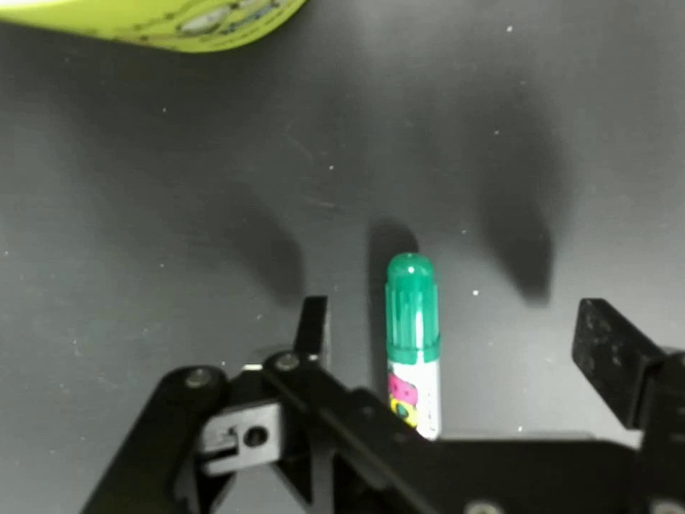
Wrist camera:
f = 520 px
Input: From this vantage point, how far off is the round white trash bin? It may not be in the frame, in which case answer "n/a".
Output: n/a
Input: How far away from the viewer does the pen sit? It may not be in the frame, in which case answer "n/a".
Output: Close to 0.161 meters.
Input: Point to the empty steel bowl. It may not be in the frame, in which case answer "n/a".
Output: n/a
